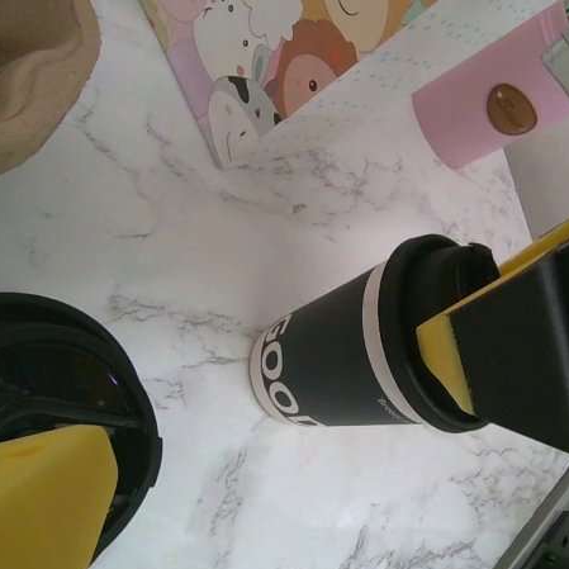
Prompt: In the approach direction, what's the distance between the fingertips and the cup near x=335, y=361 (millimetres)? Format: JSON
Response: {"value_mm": 109}

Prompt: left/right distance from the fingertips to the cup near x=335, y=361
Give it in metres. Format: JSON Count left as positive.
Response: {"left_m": 0.013}

